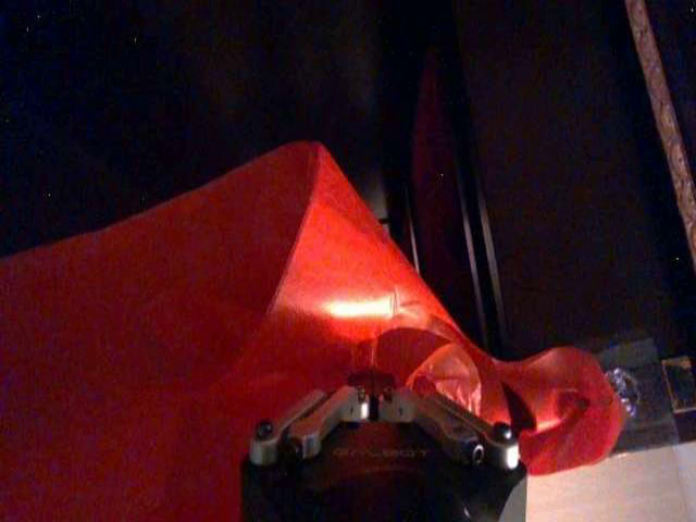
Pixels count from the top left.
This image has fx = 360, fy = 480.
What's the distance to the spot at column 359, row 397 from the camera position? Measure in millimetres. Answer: 172 millimetres.
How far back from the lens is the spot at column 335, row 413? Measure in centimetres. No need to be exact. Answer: 15 centimetres.
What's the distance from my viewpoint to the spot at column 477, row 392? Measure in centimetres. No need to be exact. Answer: 20 centimetres.
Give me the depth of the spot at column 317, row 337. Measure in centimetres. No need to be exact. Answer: 19 centimetres.
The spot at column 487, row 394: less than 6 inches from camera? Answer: No.
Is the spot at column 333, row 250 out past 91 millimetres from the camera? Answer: Yes.
